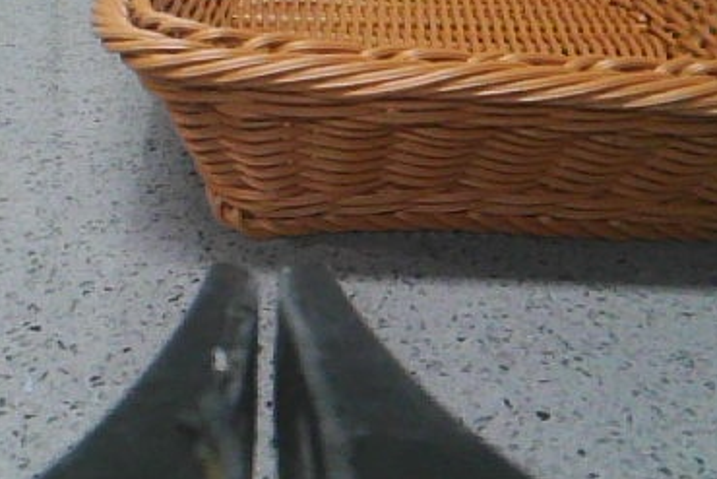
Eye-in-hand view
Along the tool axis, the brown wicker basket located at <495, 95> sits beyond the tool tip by 10.3cm.
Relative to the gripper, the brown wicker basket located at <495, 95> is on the right.
